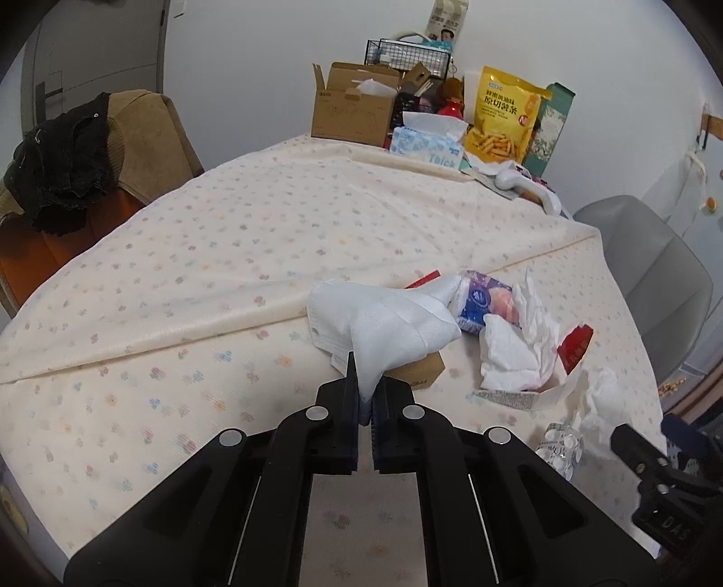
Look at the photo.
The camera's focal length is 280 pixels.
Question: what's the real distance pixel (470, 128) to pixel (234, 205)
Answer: Looks like 72.2 centimeters.

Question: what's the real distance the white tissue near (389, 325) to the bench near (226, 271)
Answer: Looks like 15.8 centimeters.

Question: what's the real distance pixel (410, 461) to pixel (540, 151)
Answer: Looks like 100.8 centimeters.

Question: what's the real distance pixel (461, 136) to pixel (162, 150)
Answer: Looks like 56.5 centimeters.

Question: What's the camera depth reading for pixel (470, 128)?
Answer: 68.0 centimeters.

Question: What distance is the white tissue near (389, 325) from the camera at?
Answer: Approximately 10.9 centimeters.

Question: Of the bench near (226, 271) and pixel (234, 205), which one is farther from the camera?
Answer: It's pixel (234, 205).

